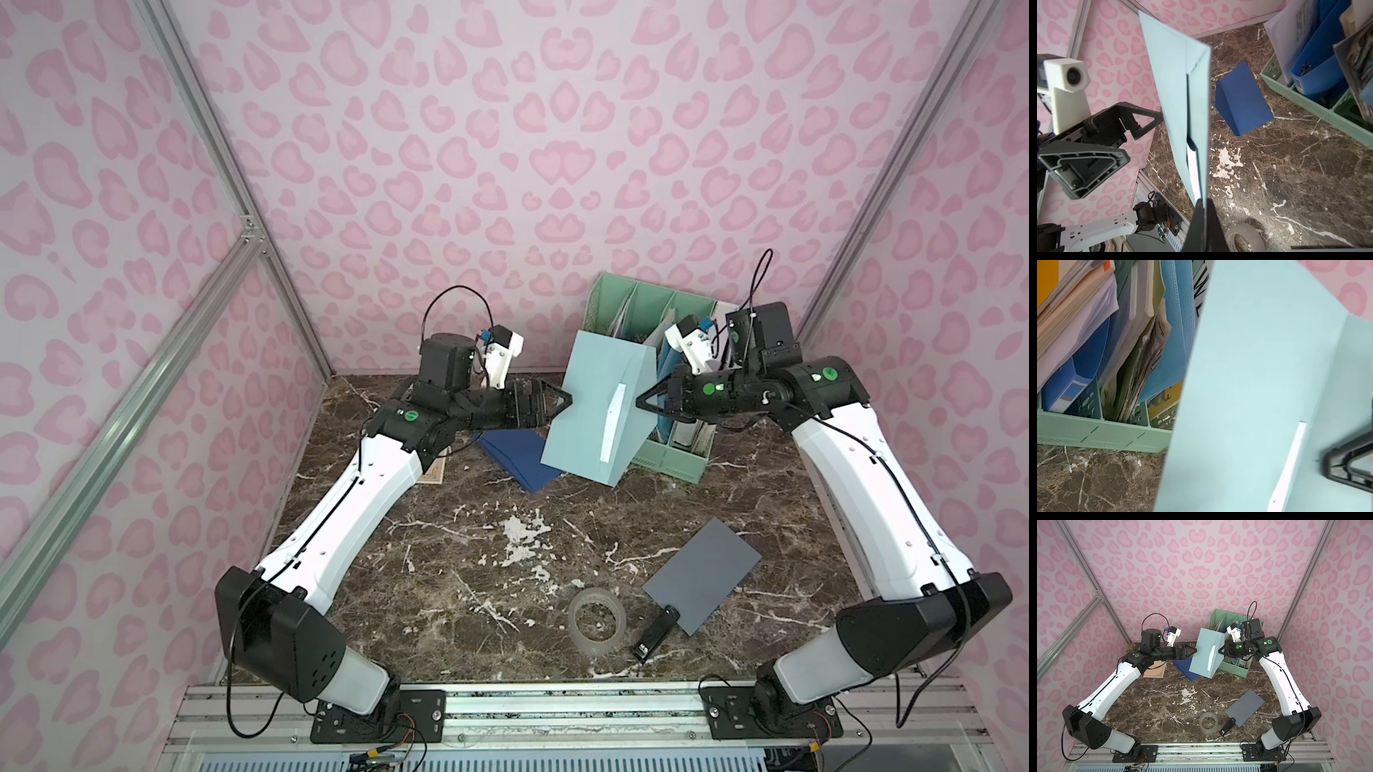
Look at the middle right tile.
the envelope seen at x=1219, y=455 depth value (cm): 11.9
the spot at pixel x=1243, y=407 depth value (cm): 12.2
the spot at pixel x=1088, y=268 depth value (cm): 24.4
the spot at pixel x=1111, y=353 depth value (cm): 35.4
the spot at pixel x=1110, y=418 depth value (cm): 46.0
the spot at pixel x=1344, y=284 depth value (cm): 64.5
